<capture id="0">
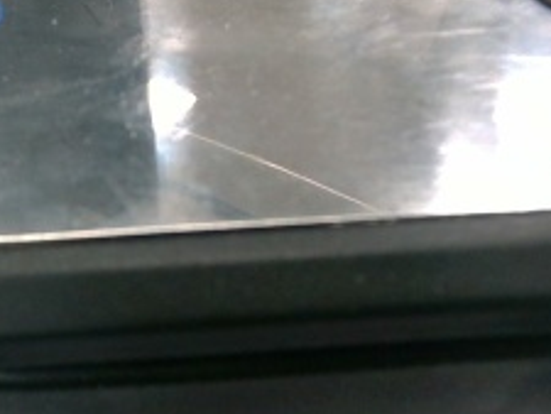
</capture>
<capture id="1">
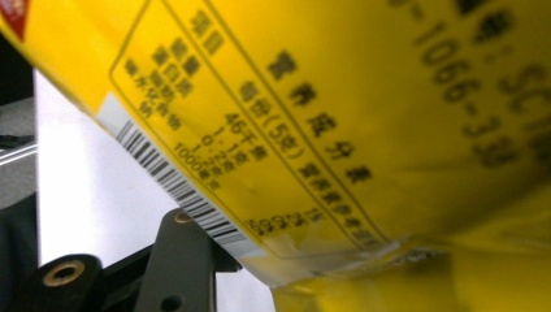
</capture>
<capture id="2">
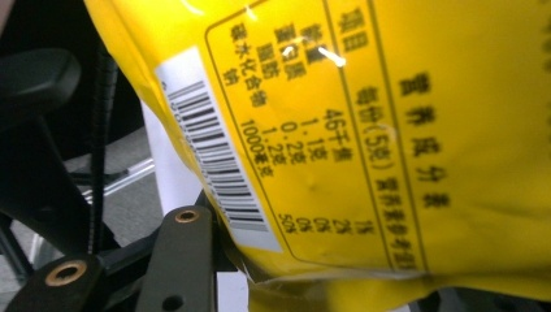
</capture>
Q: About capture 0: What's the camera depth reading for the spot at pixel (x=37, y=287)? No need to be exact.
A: 51 millimeters
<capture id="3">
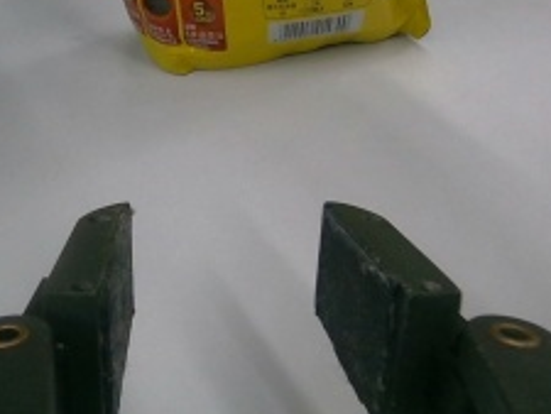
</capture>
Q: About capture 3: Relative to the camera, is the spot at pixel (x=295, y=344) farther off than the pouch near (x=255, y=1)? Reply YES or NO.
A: NO
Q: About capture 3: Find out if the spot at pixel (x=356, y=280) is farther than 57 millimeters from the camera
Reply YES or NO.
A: YES
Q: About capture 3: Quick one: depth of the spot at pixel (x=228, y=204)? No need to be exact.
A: 178 millimeters
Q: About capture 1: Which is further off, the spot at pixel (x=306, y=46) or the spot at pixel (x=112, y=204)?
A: the spot at pixel (x=112, y=204)
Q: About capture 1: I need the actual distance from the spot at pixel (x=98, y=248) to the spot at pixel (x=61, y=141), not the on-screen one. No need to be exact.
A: 85 millimeters
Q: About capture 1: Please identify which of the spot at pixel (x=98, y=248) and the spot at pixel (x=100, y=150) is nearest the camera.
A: the spot at pixel (x=98, y=248)
